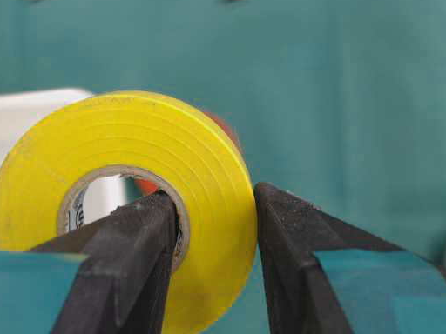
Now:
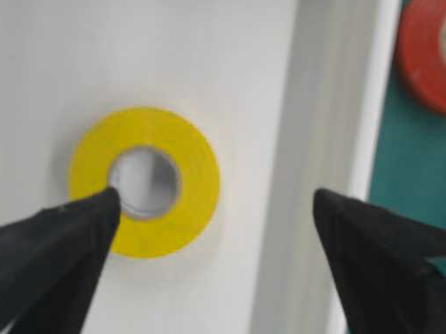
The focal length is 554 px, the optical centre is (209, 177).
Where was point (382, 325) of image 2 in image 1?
on the gripper
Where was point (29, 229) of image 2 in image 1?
on the gripper
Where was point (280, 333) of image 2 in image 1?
out of view
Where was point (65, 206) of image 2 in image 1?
on the gripper
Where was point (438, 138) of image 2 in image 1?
hidden
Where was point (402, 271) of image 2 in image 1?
on the gripper
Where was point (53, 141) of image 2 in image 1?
out of view
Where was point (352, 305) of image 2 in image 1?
on the gripper
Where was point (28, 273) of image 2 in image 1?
on the gripper
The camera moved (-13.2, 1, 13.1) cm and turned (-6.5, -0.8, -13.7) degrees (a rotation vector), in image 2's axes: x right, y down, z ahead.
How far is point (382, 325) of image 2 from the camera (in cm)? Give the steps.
In image 1: it moves with the camera, so can't triangulate
Estimated depth ≈ 12.8 cm
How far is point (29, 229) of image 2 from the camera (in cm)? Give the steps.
In image 1: it moves with the camera, so can't triangulate
Estimated depth ≈ 12.2 cm
